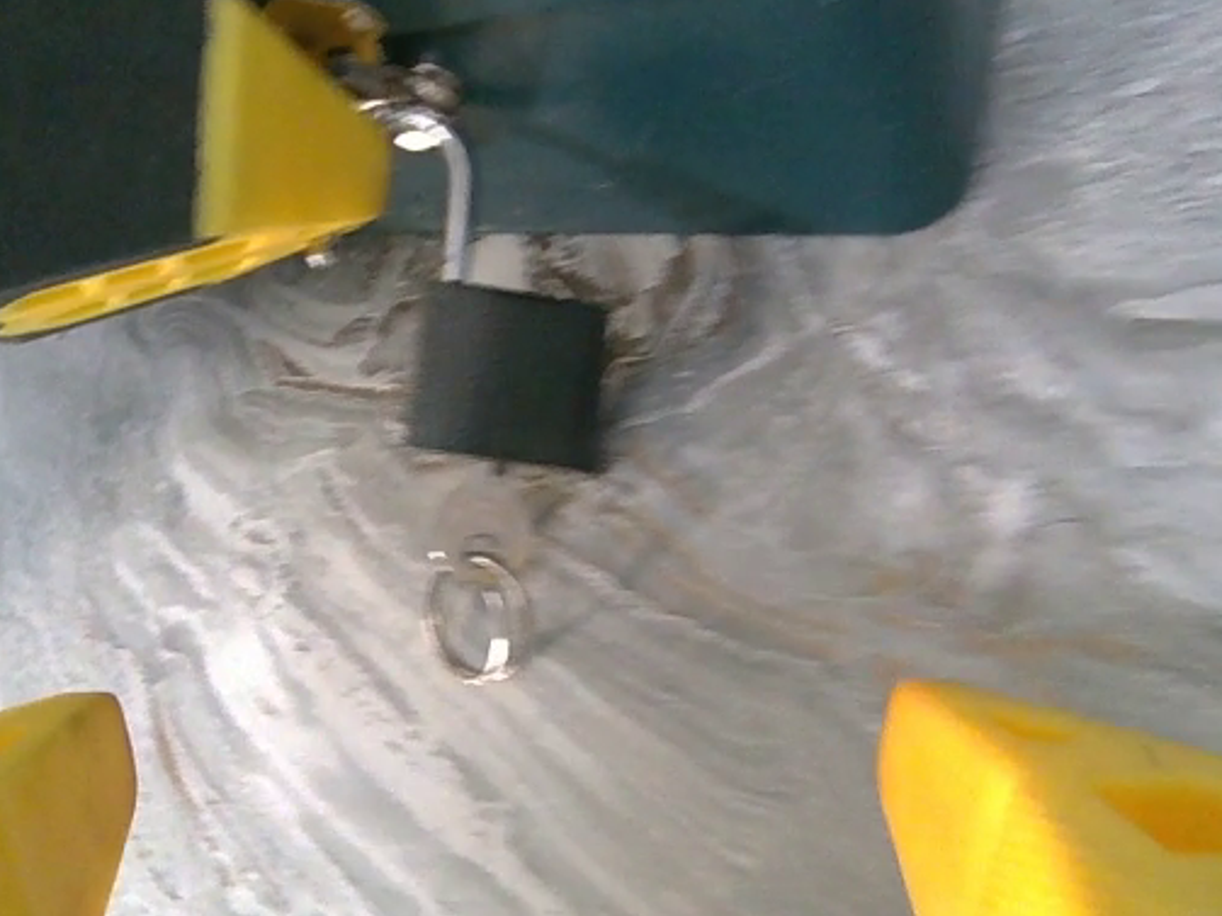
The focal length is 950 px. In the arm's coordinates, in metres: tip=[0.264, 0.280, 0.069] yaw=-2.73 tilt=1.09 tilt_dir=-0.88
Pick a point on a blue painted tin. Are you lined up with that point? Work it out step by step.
Blue painted tin: at (737, 112)
Going straight down, the gripper lands at: (679, 803)
Offset right in the picture ≈ 0.031 m
Offset up in the picture ≈ 0.088 m
Picture right, in the arm's axes = (cos(yaw), sin(yaw)) = (cos(-2.73), sin(-2.73)) = (-0.916, -0.400)
Picture up, in the arm's axes = (-sin(yaw), cos(yaw)) = (0.400, -0.916)
Move = offset right × picture right + offset up × picture up = 0.031 × (-0.916, -0.400) + 0.088 × (0.400, -0.916) = (0.007, -0.093) m
New position = tip + move = (0.264, 0.280) + (0.007, -0.093) = (0.271, 0.187) m
Distance to move = √(0.007² + (-0.093)²) = 0.093 m
Lined up (within 0.02 m)? 0.093 ≥ 0.02, so no
